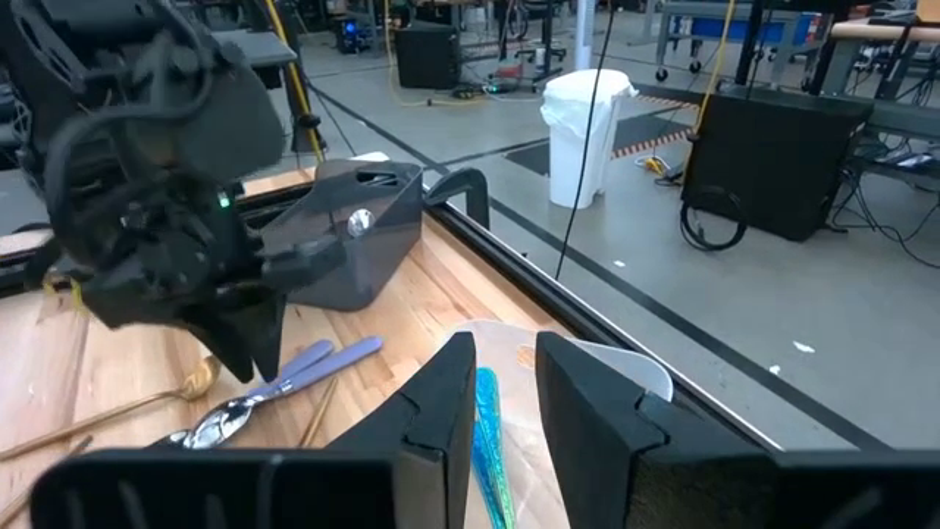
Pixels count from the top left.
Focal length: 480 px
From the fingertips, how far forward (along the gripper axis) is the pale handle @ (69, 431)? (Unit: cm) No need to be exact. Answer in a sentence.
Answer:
The approach depth from the fingertips to the pale handle @ (69, 431) is about 19 cm.
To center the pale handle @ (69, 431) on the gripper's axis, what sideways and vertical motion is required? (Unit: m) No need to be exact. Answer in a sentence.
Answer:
In gripper coordinates, pointing the fingers straight at the pale handle @ (69, 431) calls for a shift of 0.31 m left and 0.18 m down.
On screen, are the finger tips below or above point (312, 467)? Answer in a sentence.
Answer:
In the picture, the finger tips are above point (312, 467).
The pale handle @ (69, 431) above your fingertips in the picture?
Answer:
No.
